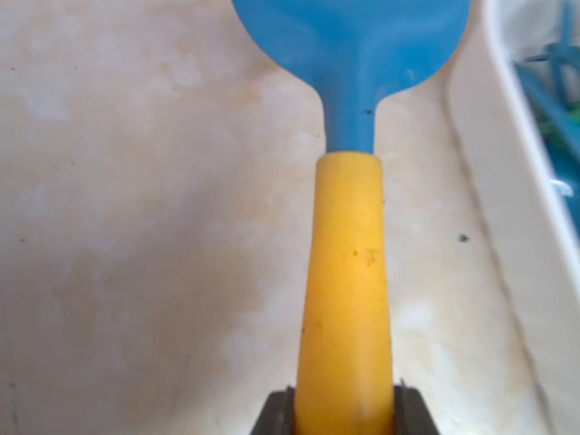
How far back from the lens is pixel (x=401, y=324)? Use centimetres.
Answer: 17.4 cm.
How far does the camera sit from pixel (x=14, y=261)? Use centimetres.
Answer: 17.7 cm.
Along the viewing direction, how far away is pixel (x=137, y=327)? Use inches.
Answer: 6.8 in.
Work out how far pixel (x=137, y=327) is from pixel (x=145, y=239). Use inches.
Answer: 1.4 in.
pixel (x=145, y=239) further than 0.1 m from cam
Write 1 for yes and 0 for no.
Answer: 1
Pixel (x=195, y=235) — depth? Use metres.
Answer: 0.181 m.
